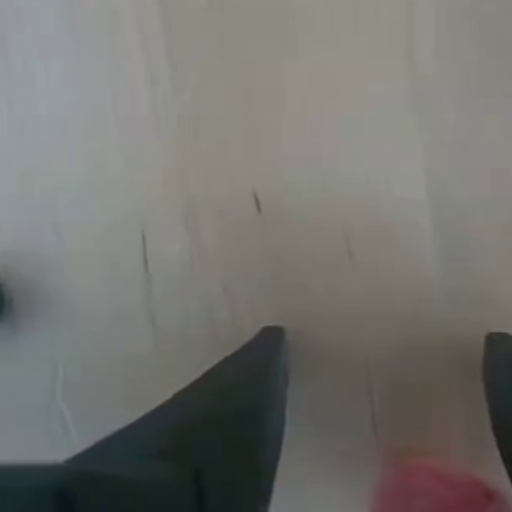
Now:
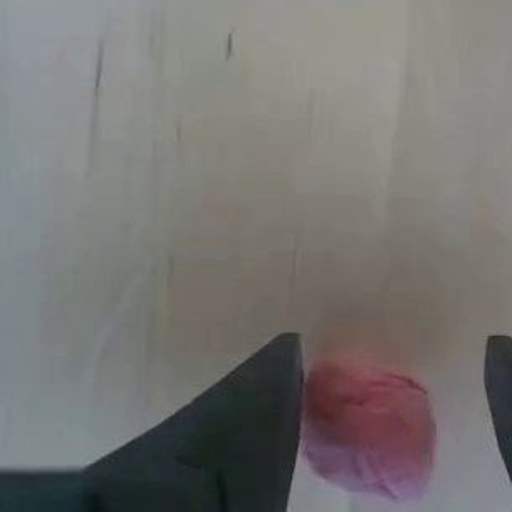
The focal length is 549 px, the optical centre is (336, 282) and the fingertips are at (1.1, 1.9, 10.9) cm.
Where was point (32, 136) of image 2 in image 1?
[103, 335]
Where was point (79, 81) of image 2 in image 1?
[131, 272]
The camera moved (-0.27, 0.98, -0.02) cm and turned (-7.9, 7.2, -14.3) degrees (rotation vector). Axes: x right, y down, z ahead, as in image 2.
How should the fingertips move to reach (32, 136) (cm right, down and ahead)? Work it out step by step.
Same point in image 1: (103, 335)
Lens distortion: small
Without the rotation = (103, 335) rotated by (7.9, -7.2, 14.3) degrees = (19, 189)
Parallax in y = 189 − 136 = 53 px
Pixels from centre = 189 − 282 = -93 px
Depth = (focal length × move down − pixels from centre × move ahead) ÷ parallax = (549 × 0.98 − (-93) × (-0.02)) ÷ 53 = (538.02 − 1.86) ÷ 53 = 536.16 ÷ 53 = 10.1 cm
Right of the camera = (x − centre x) × depth ÷ focal length = (32 − 336) × 10.1 ÷ 549 = -5.6 cm
Down from the camera = (y − centre y) × depth ÷ focal length = (136 − 282) × 10.1 ÷ 549 = -2.7 cm
Offset = (right, down, depth) − fingertips = (-5.6, -2.7, 10.1) − (1.1, 1.9, 10.9) = (-6.7, -4.6, -0.8) cm
Would the fingertips close on that exact spot? no
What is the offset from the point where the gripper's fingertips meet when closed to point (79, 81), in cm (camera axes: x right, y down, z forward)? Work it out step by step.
Same point in image 1: (131, 272)
Lens distortion: small
Without the rotation = (131, 272) rotated by (7.9, -7.2, 14.3) degrees = (63, 130)
Parallax in y = 130 − 81 = 49 px
Pixels from centre = 130 − 282 = -152 px
Depth = (focal length × move down − pixels from centre × move ahead) ÷ parallax = (549 × 0.98 − (-152) × (-0.02)) ÷ 49 = (538.02 − 3.04) ÷ 49 = 534.98 ÷ 49 = 10.9 cm
Right of the camera = (x − centre x) × depth ÷ focal length = (79 − 336) × 10.9 ÷ 549 = -5.1 cm
Down from the camera = (y − centre y) × depth ÷ focal length = (81 − 282) × 10.9 ÷ 549 = -4.0 cm
Offset = (right, down, depth) − fingertips = (-5.1, -4.0, 10.9) − (1.1, 1.9, 10.9) = (-6.2, -5.9, 0.0) cm
Would the fingertips close on that exact spot? no
